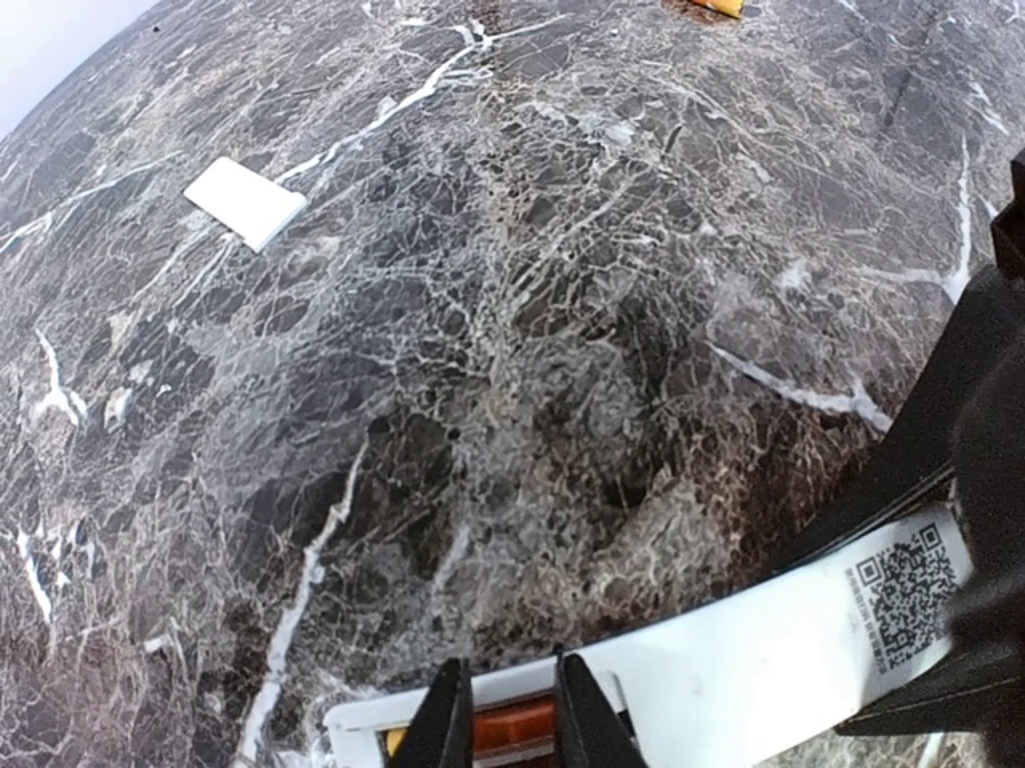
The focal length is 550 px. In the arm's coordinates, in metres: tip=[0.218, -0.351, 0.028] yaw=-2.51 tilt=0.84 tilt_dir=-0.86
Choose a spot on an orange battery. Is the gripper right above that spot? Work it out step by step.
Orange battery: at (513, 728)
Going straight down, the gripper lands at: (521, 665)
Offset right in the image: about 0.000 m
Offset up in the image: about -0.011 m
Image right, in the arm's axes = (cos(yaw), sin(yaw)) = (cos(-2.51), sin(-2.51)) = (-0.807, -0.590)
Image up, in the arm's axes = (-sin(yaw), cos(yaw)) = (0.590, -0.807)
Move = offset right * image right + offset up * image up = 0.000 * (-0.807, -0.590) + (-0.011) * (0.590, -0.807) = (-0.006, 0.009) m
Goal = tip + move = (0.218, -0.351) + (-0.006, 0.009) = (0.212, -0.342) m
Distance to move = sqrt((-0.006)^2 + 0.009^2) = 0.011 m
Lined up (within 0.02 m)? 0.011 < 0.02, so yes
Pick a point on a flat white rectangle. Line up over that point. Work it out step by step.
Flat white rectangle: at (244, 204)
Going straight down, the gripper lands at: (521, 665)
Offset right in the image: about -0.100 m
Offset up in the image: about 0.150 m
Image right, in the arm's axes = (cos(yaw), sin(yaw)) = (cos(-2.51), sin(-2.51)) = (-0.807, -0.590)
Image up, in the arm's axes = (-sin(yaw), cos(yaw)) = (0.590, -0.807)
Move = offset right * image right + offset up * image up = -0.100 * (-0.807, -0.590) + 0.150 * (0.590, -0.807) = (0.169, -0.062) m
Goal = tip + move = (0.218, -0.351) + (0.169, -0.062) = (0.387, -0.413) m
Distance to move = sqrt(0.169^2 + (-0.062)^2) = 0.180 m
Already lined up (within 0.02 m)? 0.180 >= 0.02, so no
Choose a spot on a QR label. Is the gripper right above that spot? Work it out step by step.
QR label: at (905, 584)
Going straight down, the gripper lands at: (521, 665)
Offset right in the image: about 0.085 m
Offset up in the image: about 0.009 m
Image right, in the arm's axes = (cos(yaw), sin(yaw)) = (cos(-2.51), sin(-2.51)) = (-0.807, -0.590)
Image up, in the arm's axes = (-sin(yaw), cos(yaw)) = (0.590, -0.807)
Move = offset right * image right + offset up * image up = 0.085 * (-0.807, -0.590) + 0.009 * (0.590, -0.807) = (-0.063, -0.057) m
Goal = tip + move = (0.218, -0.351) + (-0.063, -0.057) = (0.155, -0.408) m
Distance to move = sqrt((-0.063)^2 + (-0.057)^2) = 0.085 m
Lined up (within 0.02 m)? 0.085 >= 0.02, so no
